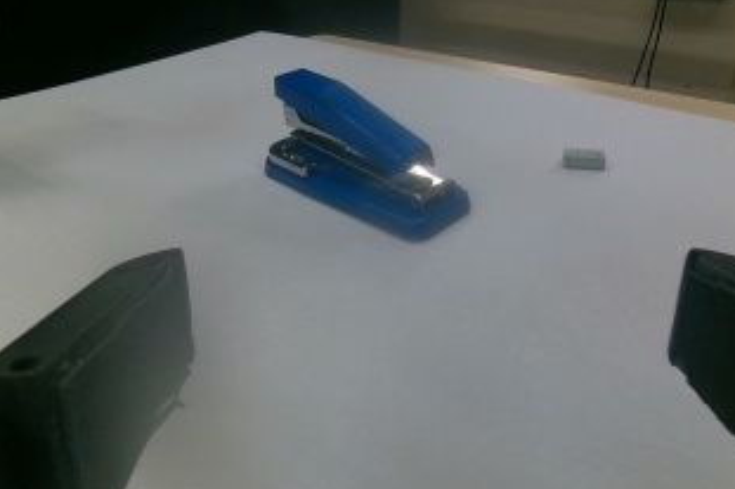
1. Is the stapler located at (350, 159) less than 4 in wide from edge to edge?
yes
2. Pick the stapler as your reference: is the small grey staple block located at (587, 159) to the left or to the right in the frame?
right
